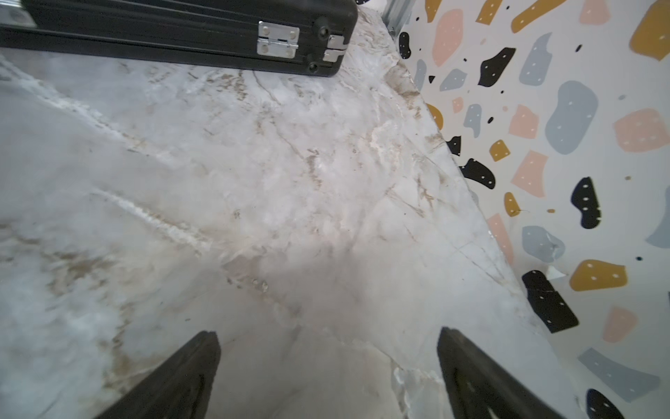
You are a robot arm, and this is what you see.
| required vertical TCP shift to the black case at <238, 34>, wrist frame (centimetres; use signs: + is up) | +11.8 |
| end effector to the black case at <238, 34> axial (centimetres) | 15.1 |
| L/R of the black case at <238, 34> w.r.t. gripper | left |
